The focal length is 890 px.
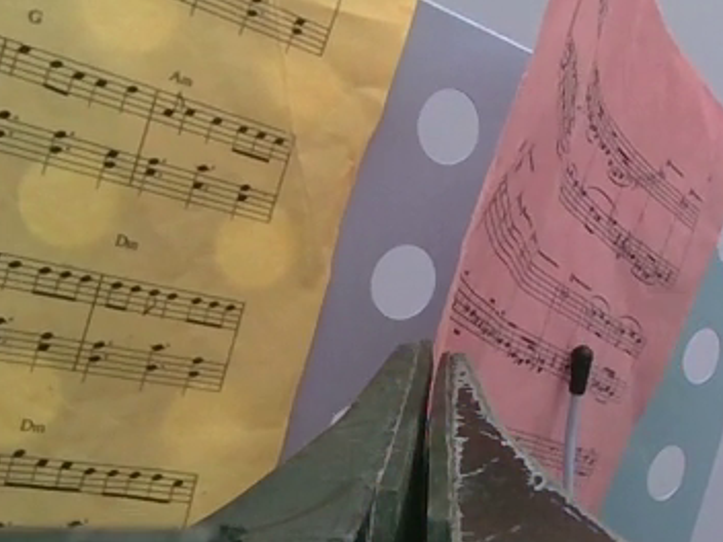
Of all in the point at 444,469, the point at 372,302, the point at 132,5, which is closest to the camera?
the point at 444,469

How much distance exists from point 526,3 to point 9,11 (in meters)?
0.417

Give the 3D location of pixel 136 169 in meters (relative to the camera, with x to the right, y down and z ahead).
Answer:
(-0.048, -0.023, 0.201)

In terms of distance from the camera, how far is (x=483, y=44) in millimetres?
237

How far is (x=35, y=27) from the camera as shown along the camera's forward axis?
0.186 meters

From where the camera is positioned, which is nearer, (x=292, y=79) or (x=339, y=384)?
(x=292, y=79)

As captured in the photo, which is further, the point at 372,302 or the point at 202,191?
the point at 372,302

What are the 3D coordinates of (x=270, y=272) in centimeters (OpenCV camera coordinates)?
(-2.1, 0.0, 22.1)

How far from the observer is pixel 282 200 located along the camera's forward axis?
219 millimetres

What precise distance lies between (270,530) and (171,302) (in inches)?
5.43

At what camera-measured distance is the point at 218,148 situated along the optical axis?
209mm

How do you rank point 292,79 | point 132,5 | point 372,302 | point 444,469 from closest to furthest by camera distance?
point 444,469, point 132,5, point 292,79, point 372,302

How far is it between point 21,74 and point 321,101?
0.218 feet

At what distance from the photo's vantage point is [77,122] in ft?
0.633

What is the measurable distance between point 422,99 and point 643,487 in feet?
0.540

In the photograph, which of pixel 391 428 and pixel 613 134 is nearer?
pixel 391 428

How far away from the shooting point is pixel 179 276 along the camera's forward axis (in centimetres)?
21.0

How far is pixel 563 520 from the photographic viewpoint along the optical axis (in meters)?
0.080

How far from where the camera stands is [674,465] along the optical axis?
0.310m

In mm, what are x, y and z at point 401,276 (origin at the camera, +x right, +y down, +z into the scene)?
(11, 1, 240)

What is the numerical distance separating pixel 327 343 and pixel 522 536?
0.521ft

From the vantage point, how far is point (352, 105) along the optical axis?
22.2cm

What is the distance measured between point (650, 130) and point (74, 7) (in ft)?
0.424
